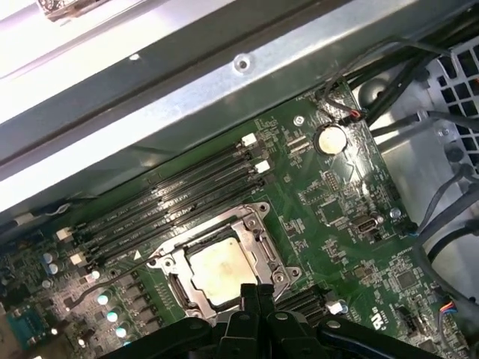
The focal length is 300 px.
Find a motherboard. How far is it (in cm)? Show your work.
Position in the image: (285, 202)
Edge pixels: (44, 225), (413, 223)
Size in the image = sqrt((413 - 44)^2 + (225 - 223)^2) = 369 px
Physical size: about 27.5 cm
Depth = focal length * physical size / size in the image = 300 * 27.5 / 369 = 22.4 cm
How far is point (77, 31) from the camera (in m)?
0.24
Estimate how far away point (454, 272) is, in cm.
24.0
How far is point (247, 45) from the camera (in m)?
0.07
